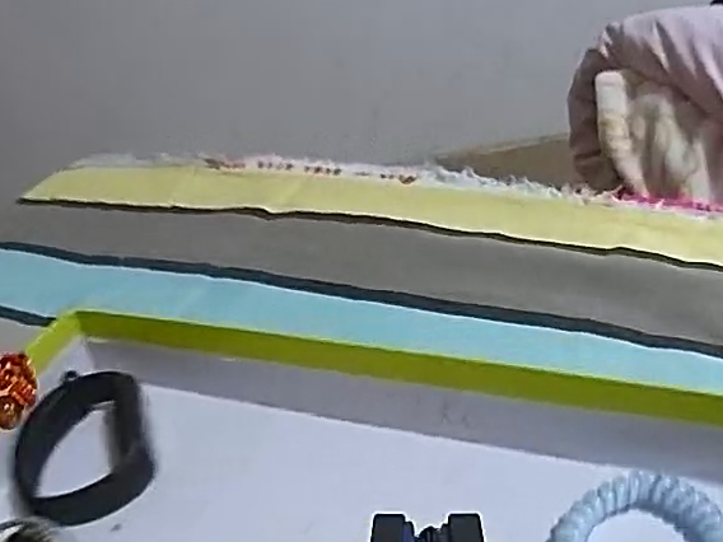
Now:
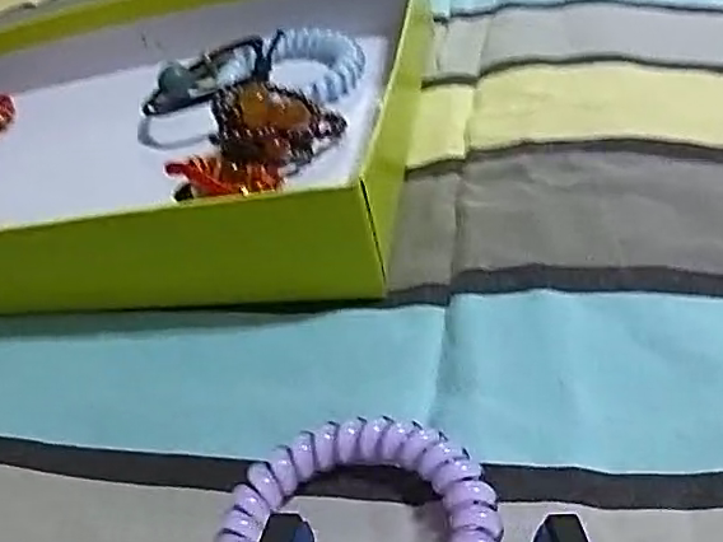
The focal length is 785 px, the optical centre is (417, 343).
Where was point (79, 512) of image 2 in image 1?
out of view
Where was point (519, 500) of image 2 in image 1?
out of view
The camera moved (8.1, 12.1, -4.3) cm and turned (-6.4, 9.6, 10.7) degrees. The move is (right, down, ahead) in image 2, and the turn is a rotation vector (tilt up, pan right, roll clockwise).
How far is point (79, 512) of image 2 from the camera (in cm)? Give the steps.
Match in image 1: out of view, so can't triangulate
Depth ~ 15.7 cm
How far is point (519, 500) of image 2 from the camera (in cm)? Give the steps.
Match in image 1: out of view, so can't triangulate
Depth ~ 14.2 cm
